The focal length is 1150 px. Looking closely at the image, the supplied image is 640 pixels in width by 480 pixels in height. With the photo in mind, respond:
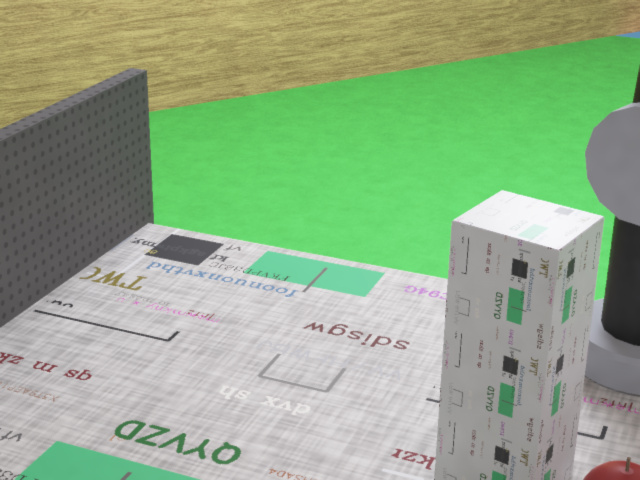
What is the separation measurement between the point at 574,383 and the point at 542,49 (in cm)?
416.6

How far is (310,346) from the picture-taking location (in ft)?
3.358

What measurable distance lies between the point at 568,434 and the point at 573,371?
0.054m

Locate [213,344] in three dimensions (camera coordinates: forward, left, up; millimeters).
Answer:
(1024, 95, -93)

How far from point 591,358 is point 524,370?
22.5 cm

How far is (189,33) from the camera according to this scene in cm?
392.4

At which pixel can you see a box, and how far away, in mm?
(516, 339), 756 mm

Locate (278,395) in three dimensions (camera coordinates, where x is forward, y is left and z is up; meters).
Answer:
(0.948, 0.034, -0.128)

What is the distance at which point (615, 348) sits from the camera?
3.140 feet

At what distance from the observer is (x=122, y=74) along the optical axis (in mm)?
1195

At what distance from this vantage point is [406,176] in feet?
11.207

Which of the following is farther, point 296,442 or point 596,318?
point 596,318

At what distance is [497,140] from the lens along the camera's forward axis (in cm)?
372.8

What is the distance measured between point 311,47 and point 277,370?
3.328 m

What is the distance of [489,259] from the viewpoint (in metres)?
0.749

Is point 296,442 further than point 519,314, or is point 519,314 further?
point 296,442

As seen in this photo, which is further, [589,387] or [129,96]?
[129,96]

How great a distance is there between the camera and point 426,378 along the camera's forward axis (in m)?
0.976
